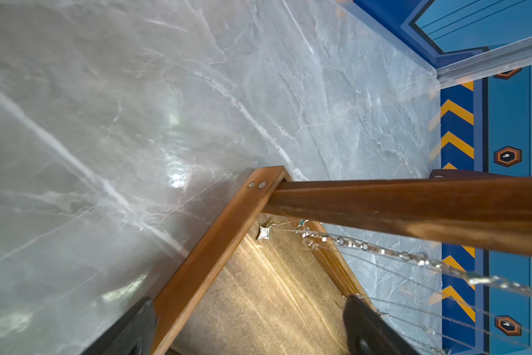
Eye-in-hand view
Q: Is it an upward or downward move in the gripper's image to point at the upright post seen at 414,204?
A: Up, toward the upright post seen at 414,204.
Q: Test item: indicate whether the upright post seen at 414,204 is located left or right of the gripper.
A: Right, I think.
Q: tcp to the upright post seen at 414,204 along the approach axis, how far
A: Around 1.0 centimetres to go.
